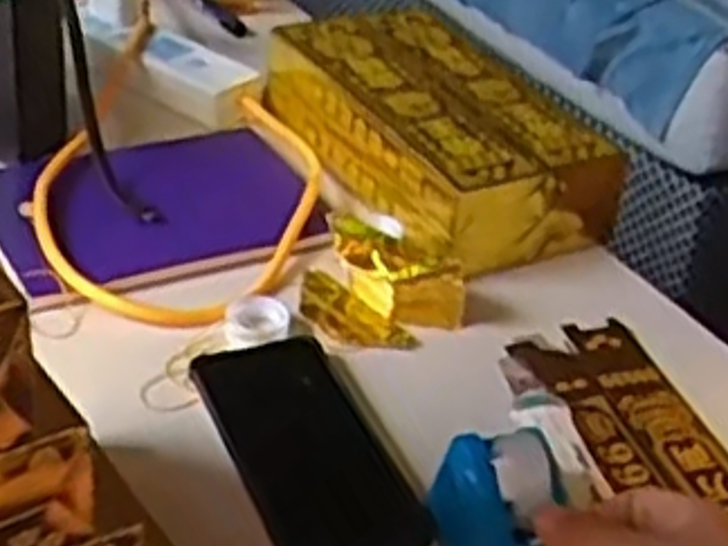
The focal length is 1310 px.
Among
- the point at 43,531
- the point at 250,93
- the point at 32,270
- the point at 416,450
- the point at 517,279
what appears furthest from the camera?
the point at 250,93

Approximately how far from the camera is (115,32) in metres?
1.02

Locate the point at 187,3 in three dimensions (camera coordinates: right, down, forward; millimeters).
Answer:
(-154, -235, 1145)

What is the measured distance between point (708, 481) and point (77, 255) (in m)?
0.39

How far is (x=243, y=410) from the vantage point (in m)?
0.68

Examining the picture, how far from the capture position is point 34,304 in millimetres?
753

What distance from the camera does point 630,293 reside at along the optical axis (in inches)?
32.95

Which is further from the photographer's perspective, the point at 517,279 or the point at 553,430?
the point at 517,279

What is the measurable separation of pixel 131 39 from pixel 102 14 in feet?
0.12

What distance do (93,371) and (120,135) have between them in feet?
1.06

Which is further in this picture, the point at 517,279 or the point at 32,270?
the point at 517,279

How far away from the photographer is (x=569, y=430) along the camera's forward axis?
69.5cm

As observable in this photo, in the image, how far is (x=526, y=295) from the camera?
0.83 metres

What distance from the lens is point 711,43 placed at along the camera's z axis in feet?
4.73

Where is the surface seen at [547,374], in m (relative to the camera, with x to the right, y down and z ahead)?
(0.106, 0.059, 0.754)

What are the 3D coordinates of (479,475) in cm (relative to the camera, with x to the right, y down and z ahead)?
(5.3, 9.3, 60.1)

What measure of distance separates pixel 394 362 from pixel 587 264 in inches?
7.11

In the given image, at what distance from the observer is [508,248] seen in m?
0.85

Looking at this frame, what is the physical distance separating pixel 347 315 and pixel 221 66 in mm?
289

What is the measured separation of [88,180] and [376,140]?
18.9cm

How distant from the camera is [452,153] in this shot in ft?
2.73

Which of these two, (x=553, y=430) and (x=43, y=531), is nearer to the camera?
(x=43, y=531)

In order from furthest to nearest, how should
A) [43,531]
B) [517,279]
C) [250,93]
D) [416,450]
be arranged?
[250,93] > [517,279] > [416,450] > [43,531]
